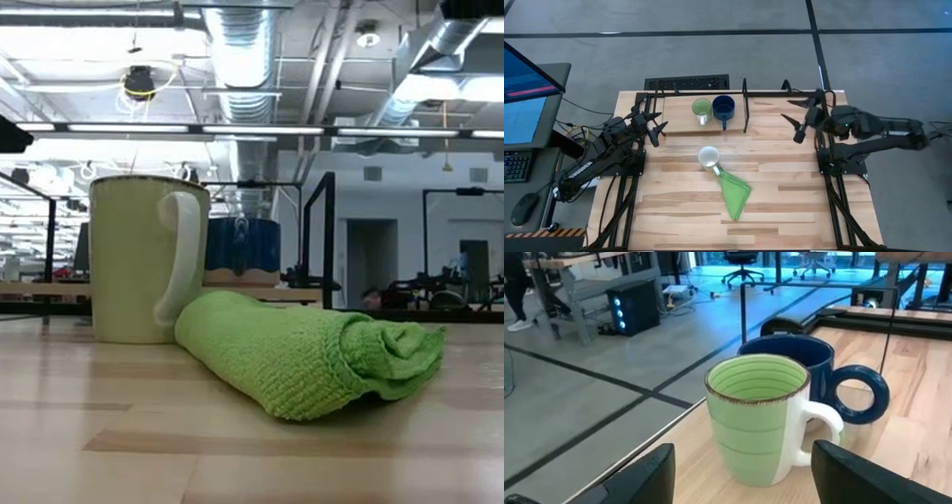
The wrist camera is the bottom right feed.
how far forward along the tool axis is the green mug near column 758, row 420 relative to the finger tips 5.2 in from the fingertips.
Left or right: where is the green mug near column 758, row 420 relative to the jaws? Right for the green mug near column 758, row 420.
